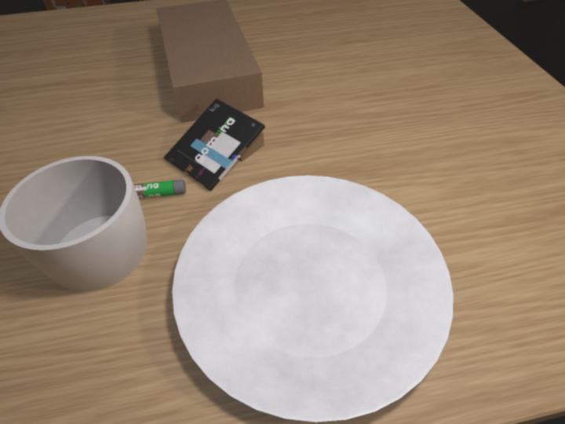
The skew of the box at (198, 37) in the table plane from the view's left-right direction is 74°.
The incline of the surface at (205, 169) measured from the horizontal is 21°.
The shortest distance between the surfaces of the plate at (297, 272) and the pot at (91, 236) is 3.9 centimeters.
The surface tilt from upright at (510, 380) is 90°.
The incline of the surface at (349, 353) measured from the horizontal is 18°.
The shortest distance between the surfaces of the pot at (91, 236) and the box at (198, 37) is 15.7 centimeters.
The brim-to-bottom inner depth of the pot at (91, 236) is 7.3 centimeters.
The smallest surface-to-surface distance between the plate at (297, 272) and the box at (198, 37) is 15.9 centimeters.
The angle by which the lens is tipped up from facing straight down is 41°.
